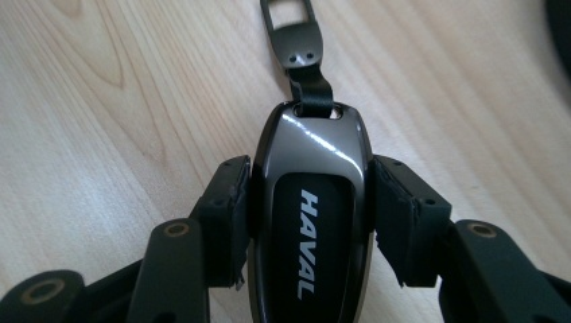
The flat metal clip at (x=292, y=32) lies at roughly 12.0 cm from the camera.
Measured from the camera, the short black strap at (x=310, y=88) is 8.5 cm away.
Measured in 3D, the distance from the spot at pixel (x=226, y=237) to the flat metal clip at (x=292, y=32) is 8.9 cm.
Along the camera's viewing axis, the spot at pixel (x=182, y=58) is 12.8 cm out.
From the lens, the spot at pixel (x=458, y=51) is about 12.8 cm away.
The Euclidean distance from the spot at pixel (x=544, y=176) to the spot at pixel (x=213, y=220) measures 13.7 cm.
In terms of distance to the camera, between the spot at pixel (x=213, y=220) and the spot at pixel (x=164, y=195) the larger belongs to the spot at pixel (x=164, y=195).
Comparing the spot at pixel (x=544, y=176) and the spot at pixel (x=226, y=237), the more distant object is the spot at pixel (x=544, y=176).
